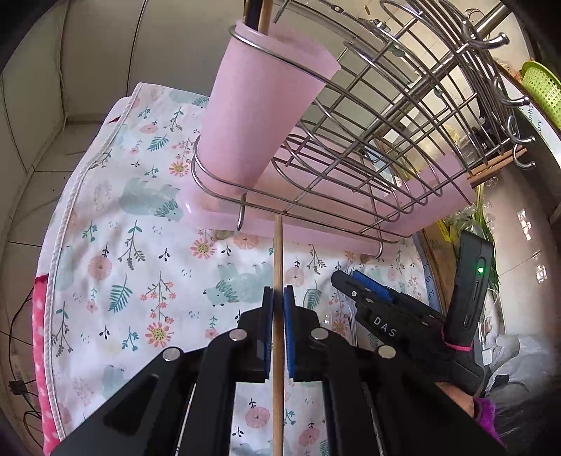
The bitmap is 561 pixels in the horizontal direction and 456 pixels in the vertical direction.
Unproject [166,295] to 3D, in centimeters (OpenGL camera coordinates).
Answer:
(-8.9, -4.5, -15.1)

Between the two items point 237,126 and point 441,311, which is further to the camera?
point 441,311

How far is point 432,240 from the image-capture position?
0.36 meters

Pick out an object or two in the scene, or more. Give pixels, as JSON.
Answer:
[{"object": "steel wire rack", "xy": [368, 165]}, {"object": "thin wooden chopstick", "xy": [278, 267]}]

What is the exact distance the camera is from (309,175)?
0.753 ft

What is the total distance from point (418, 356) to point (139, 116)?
373 mm

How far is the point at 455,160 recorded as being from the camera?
151mm

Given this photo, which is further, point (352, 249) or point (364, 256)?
point (364, 256)

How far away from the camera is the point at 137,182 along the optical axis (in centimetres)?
16.6

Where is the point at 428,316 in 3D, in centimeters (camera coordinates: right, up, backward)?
(13.7, -7.1, -15.2)

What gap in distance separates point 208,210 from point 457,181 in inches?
9.28

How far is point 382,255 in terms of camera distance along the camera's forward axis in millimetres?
253

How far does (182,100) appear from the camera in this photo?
220 mm

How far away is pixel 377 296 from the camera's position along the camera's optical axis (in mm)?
167

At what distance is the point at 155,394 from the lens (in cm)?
4.7

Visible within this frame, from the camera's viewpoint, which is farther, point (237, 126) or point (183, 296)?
point (183, 296)

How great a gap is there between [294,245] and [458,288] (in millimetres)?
163

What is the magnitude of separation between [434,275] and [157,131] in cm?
50.0
